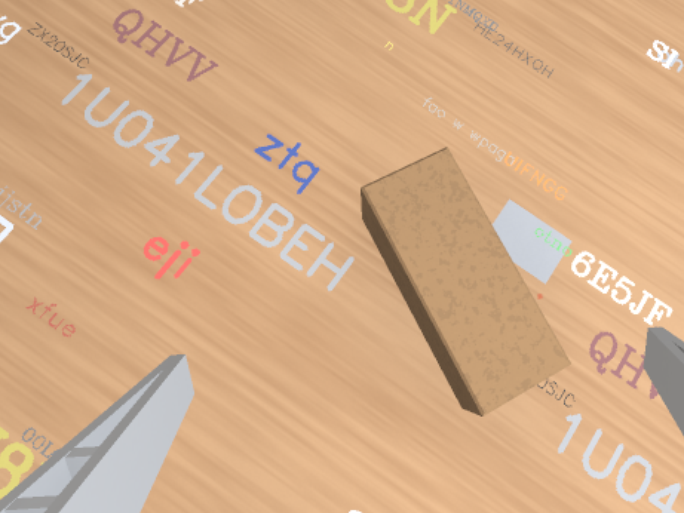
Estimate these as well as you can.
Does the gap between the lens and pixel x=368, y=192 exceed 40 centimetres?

nope

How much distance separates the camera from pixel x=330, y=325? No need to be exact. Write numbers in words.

eighteen centimetres

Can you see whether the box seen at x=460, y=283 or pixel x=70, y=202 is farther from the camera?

pixel x=70, y=202

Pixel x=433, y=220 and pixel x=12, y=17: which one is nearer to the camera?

pixel x=433, y=220

